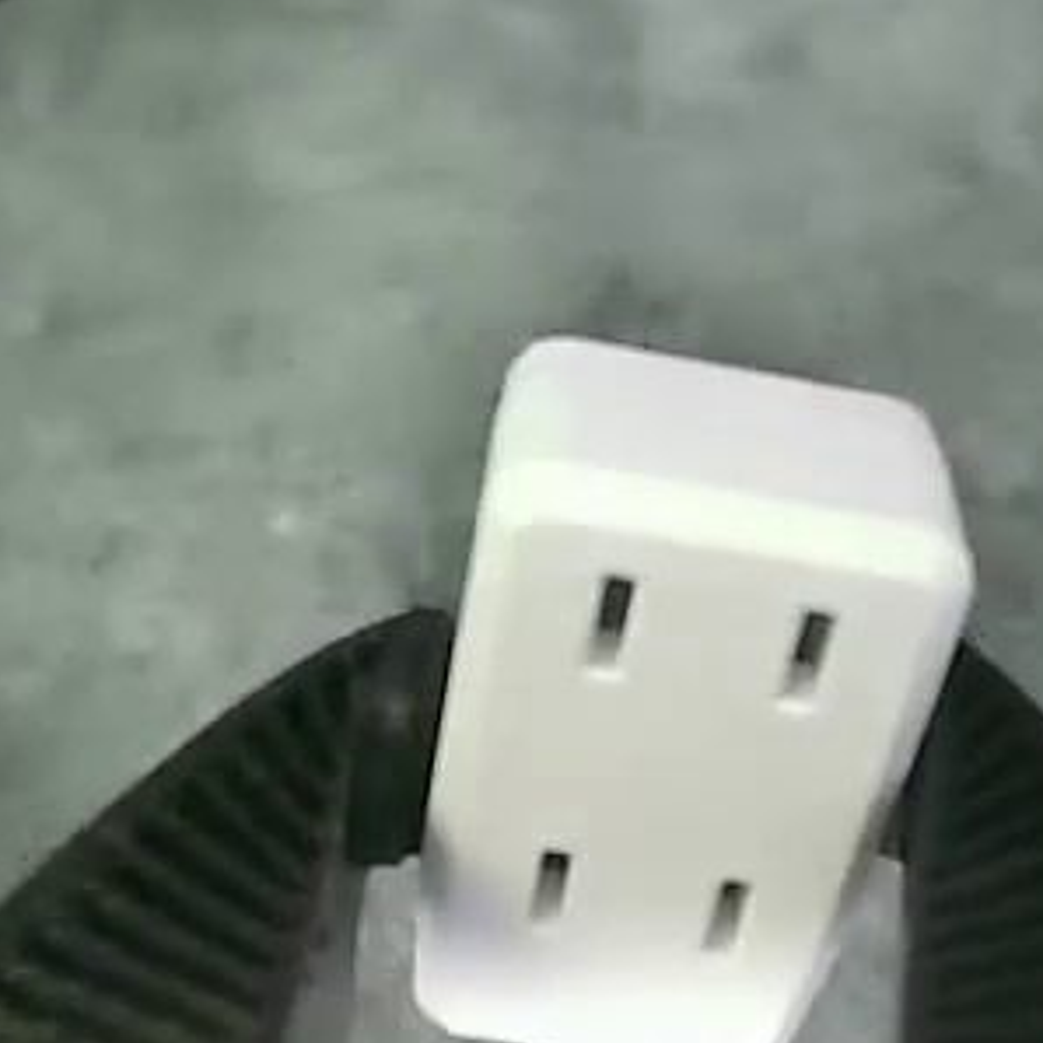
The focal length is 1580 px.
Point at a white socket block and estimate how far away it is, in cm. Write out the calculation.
Location: (715, 589)
Endpoints: (448, 679), (909, 763)
Size in pixels = sqrt((909 - 448)^2 + (763 - 679)^2) = 469 px
Actual size ≈ 3.2 cm
Depth = focal length * actual size / size in pixels = 1580 * 3.2 / 469 = 10.8 cm
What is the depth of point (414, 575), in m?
0.140
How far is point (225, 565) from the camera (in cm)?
14.0
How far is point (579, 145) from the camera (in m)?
0.128
